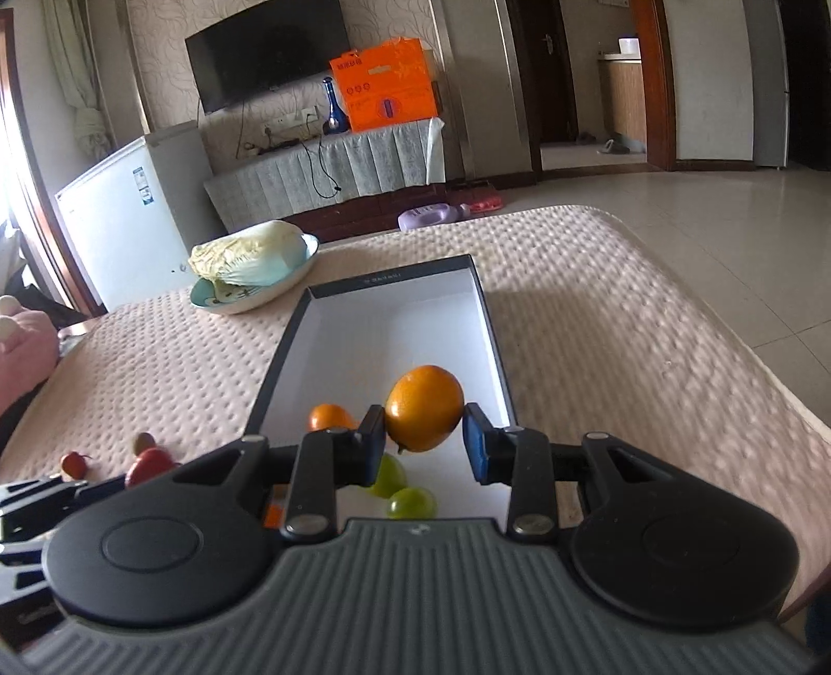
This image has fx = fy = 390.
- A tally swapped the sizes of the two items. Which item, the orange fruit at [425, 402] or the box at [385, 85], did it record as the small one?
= the box
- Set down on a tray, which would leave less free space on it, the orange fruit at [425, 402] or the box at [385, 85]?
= the box
